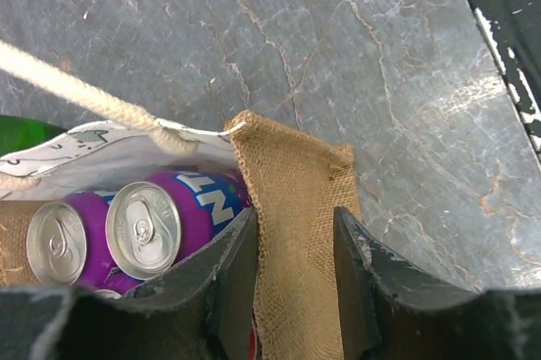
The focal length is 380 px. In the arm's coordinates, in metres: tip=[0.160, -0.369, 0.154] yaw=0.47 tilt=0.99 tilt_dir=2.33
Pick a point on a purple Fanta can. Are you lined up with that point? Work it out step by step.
Purple Fanta can: at (163, 216)
Going straight down, the gripper lands at: (374, 200)
Error right in the image ≈ -0.088 m
Error up in the image ≈ -0.006 m
Image right, in the arm's axes = (cos(yaw), sin(yaw)) = (cos(0.47), sin(0.47)) = (0.892, 0.453)
Image up, in the arm's axes = (-sin(yaw), cos(yaw)) = (-0.453, 0.892)
Move = error right * image right + error up * image up = -0.088 * (0.892, 0.453) + (-0.006) * (-0.453, 0.892) = (-0.076, -0.045) m
Target = tip + move = (0.160, -0.369) + (-0.076, -0.045) = (0.084, -0.414) m
Distance to move = sqrt((-0.076)^2 + (-0.045)^2) = 0.088 m
Lined up (within 0.02 m)? 0.088 >= 0.02, so no
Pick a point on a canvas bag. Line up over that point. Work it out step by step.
Canvas bag: at (298, 175)
Going straight down, the gripper lands at: (374, 200)
Error right in the image ≈ -0.021 m
Error up in the image ≈ 0.016 m
Image right, in the arm's axes = (cos(yaw), sin(yaw)) = (cos(0.47), sin(0.47)) = (0.892, 0.453)
Image up, in the arm's axes = (-sin(yaw), cos(yaw)) = (-0.453, 0.892)
Move = error right * image right + error up * image up = -0.021 * (0.892, 0.453) + 0.016 * (-0.453, 0.892) = (-0.026, 0.005) m
Target = tip + move = (0.160, -0.369) + (-0.026, 0.005) = (0.134, -0.364) m
Distance to move = sqrt((-0.026)^2 + 0.005^2) = 0.026 m
Lined up before the move (within 0.02 m)? 0.026 >= 0.02, so no
